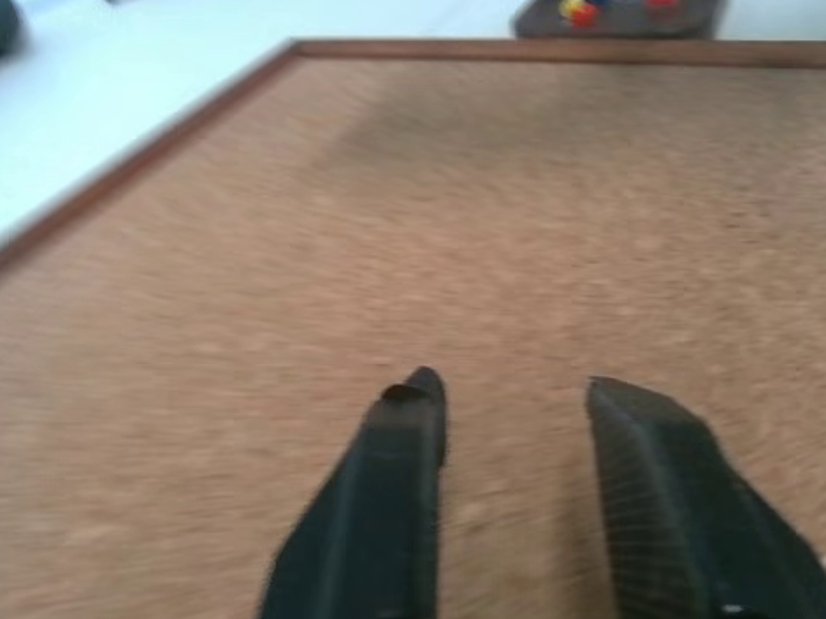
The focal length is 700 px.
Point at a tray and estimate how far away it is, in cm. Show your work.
Location: (624, 9)
Endpoints: (528, 2), (726, 2)
Size in pixels = 726 - 528 = 198 px
Actual size: about 9.1 cm
Distance = focal length * actual size / size in pixels = 700 * 9.1 / 198 = 32.2 cm
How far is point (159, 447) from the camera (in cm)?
14.9
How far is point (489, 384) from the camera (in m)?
0.15
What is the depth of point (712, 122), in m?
0.21
